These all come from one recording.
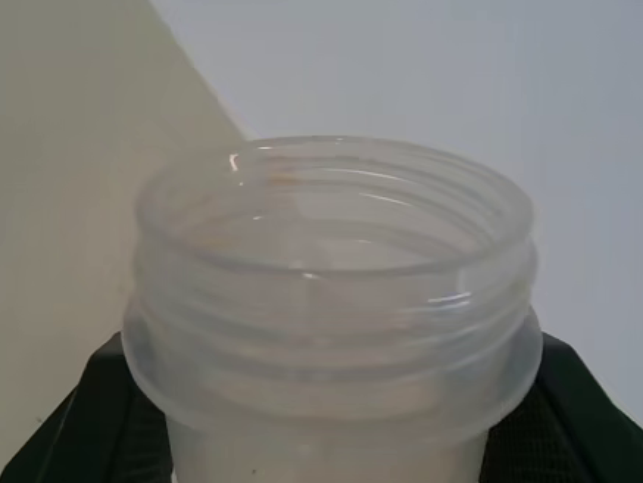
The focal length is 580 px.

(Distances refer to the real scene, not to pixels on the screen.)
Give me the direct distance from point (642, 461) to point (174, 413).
5.2 centimeters
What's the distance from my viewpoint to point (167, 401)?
6.7 centimeters
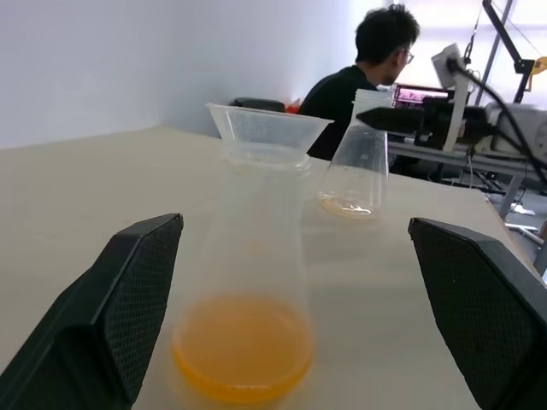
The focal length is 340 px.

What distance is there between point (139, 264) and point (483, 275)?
7.0 centimeters
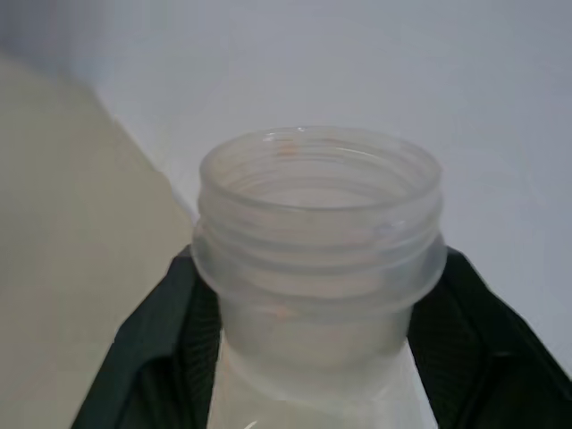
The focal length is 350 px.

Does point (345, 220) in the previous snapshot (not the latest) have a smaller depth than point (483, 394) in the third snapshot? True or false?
false
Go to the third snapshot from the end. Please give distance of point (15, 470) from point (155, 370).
1.9 centimeters
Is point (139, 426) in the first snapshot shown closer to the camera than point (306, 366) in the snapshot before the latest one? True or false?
true
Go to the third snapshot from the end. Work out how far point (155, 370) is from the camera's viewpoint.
6.9 centimeters
